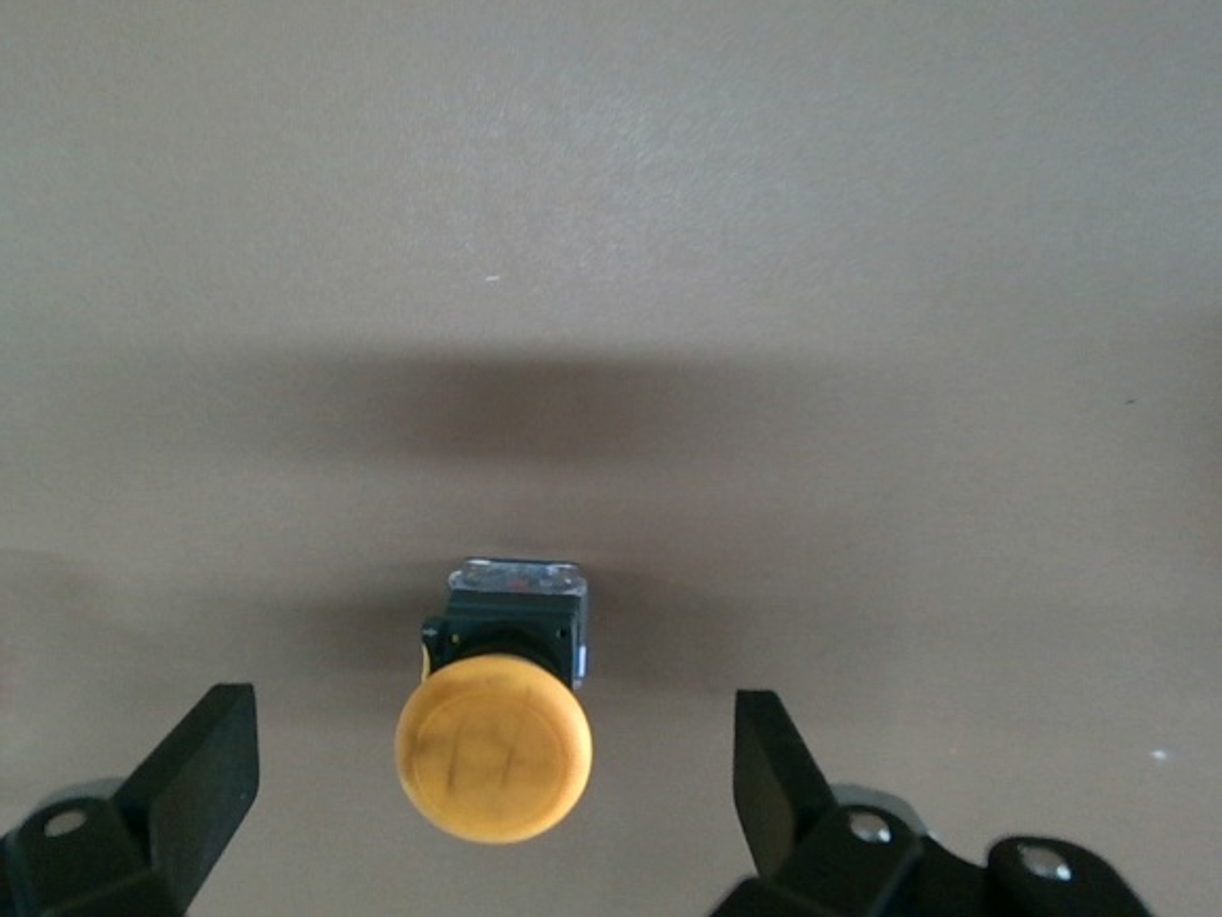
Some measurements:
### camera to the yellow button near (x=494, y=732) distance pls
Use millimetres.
Roughly 155 mm.

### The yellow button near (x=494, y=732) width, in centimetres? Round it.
Roughly 4 cm.

